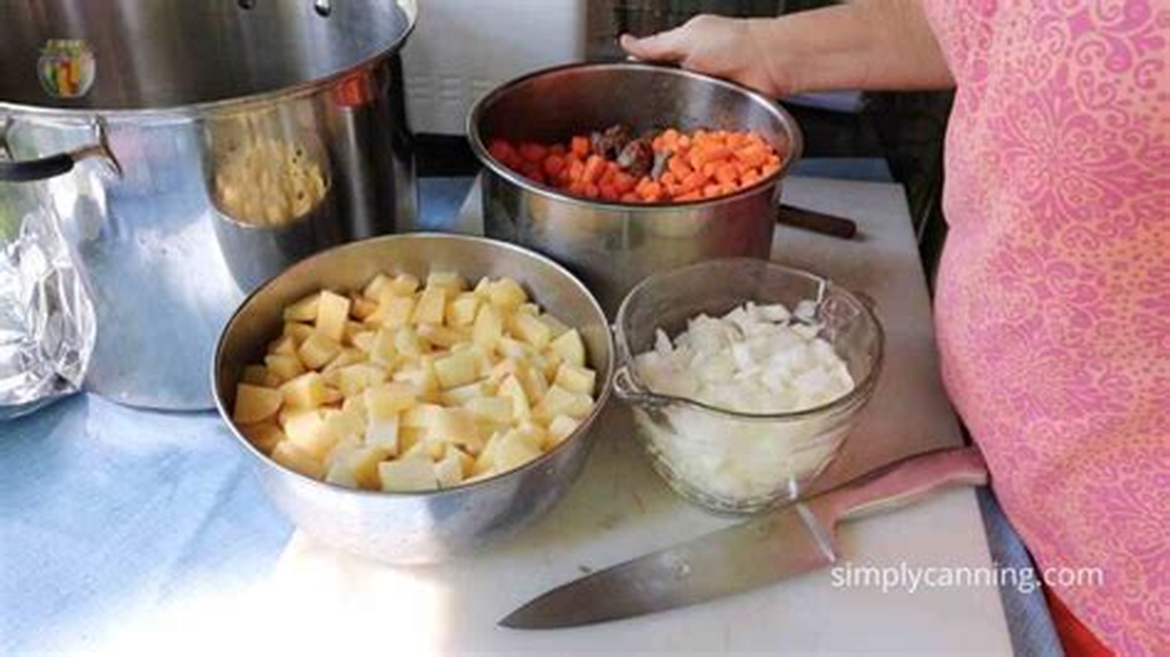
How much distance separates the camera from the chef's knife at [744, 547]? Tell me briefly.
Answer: Around 946 millimeters.
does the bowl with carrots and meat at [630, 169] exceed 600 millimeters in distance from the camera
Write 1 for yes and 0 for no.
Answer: 1
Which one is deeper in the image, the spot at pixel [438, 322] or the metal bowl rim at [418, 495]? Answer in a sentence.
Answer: I'd go with the spot at pixel [438, 322].
